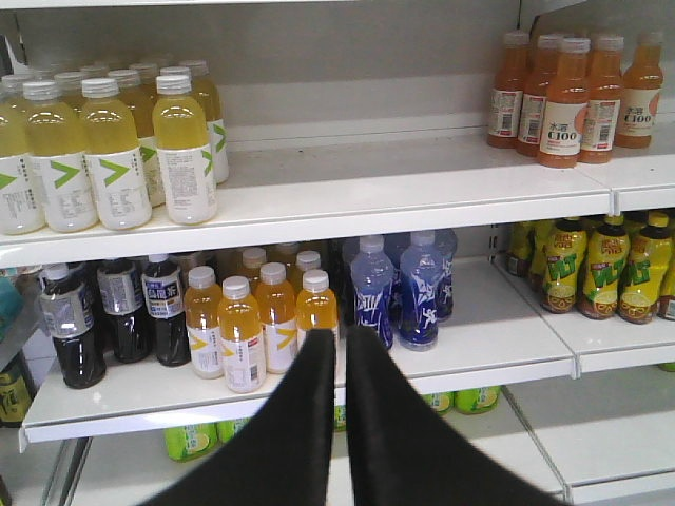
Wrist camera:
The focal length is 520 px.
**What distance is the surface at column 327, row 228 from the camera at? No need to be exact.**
I'd say 26 in.

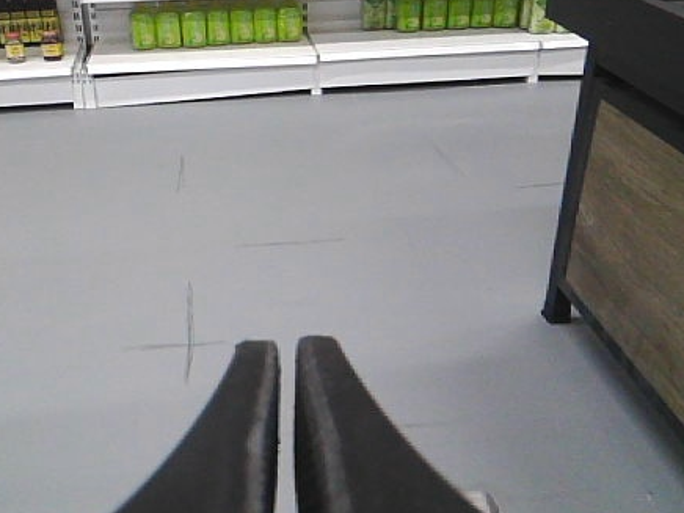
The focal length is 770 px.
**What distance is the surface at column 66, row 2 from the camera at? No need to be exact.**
I'd say 121 in.

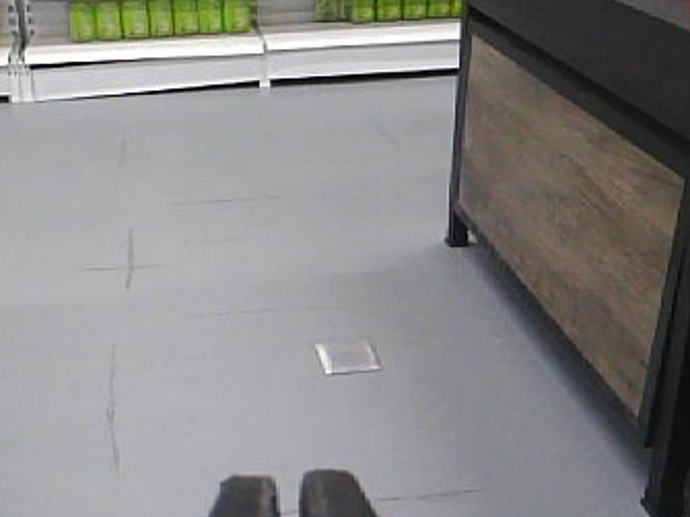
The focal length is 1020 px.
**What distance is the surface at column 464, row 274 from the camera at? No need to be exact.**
I'd say 95 in.

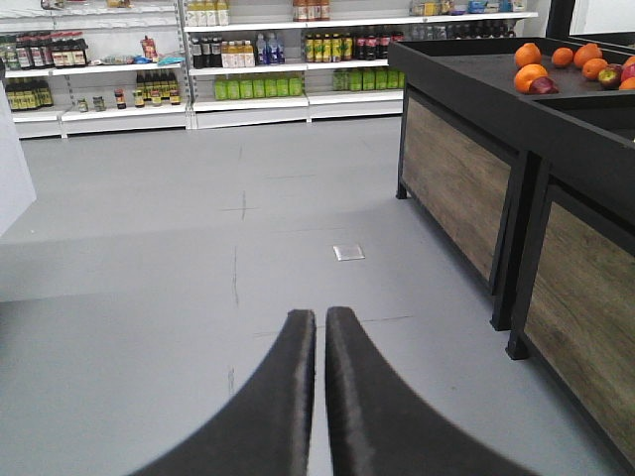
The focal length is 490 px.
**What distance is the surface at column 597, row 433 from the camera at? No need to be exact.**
I'd say 43 in.

